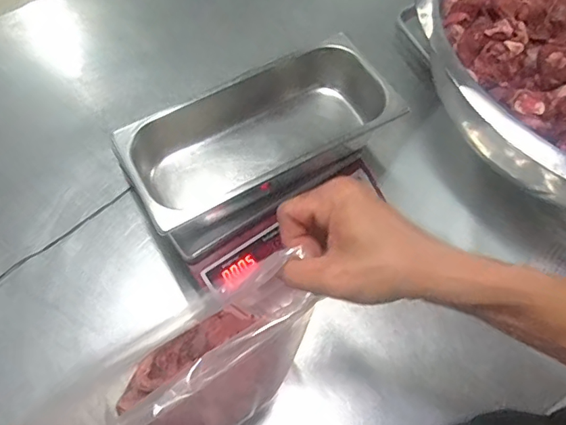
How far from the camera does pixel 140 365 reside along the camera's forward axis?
0.518 metres

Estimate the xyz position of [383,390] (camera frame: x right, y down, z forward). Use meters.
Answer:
(0.135, 0.241, 0.659)

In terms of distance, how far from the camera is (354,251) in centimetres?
33.8

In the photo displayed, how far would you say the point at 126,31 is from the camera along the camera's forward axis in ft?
2.936

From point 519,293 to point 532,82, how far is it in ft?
1.946

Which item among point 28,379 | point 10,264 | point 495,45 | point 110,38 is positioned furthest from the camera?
point 110,38

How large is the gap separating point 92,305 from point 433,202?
556 millimetres

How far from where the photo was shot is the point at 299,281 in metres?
0.350

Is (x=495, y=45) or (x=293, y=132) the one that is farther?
(x=495, y=45)

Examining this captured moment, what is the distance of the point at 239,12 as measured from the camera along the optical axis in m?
0.931

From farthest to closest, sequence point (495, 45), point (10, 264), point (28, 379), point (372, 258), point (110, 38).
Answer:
point (110, 38), point (495, 45), point (10, 264), point (28, 379), point (372, 258)

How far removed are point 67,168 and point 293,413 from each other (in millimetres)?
529

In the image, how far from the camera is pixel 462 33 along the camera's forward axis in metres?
0.777

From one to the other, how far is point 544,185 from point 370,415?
0.387m

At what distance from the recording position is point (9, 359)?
640 millimetres

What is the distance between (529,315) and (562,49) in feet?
2.073

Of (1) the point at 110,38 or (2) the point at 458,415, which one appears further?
(1) the point at 110,38

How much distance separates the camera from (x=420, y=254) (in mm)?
336

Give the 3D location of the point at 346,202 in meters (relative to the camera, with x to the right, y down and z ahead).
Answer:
(0.045, -0.007, 0.345)

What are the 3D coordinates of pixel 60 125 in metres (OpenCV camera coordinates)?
(-0.386, -0.151, 0.817)

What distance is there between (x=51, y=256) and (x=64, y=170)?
152 millimetres

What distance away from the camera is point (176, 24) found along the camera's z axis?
0.909m

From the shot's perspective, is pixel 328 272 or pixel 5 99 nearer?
pixel 328 272
